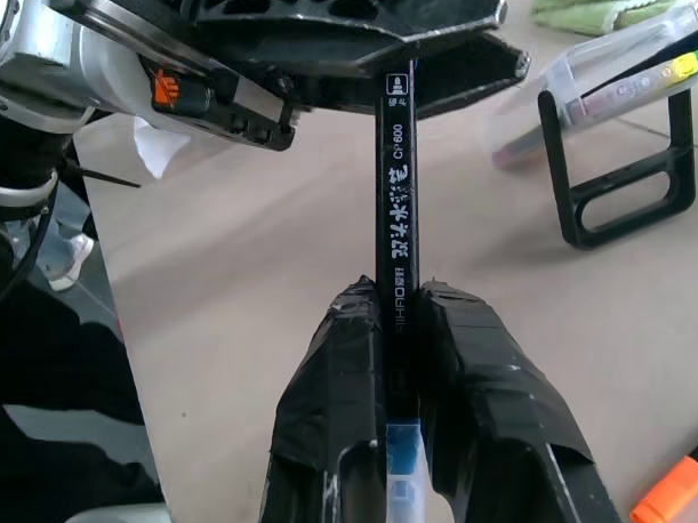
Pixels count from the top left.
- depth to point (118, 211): 0.381m
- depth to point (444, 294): 0.083m
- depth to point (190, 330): 0.263m
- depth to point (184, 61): 0.107m
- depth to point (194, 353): 0.249m
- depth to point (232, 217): 0.337m
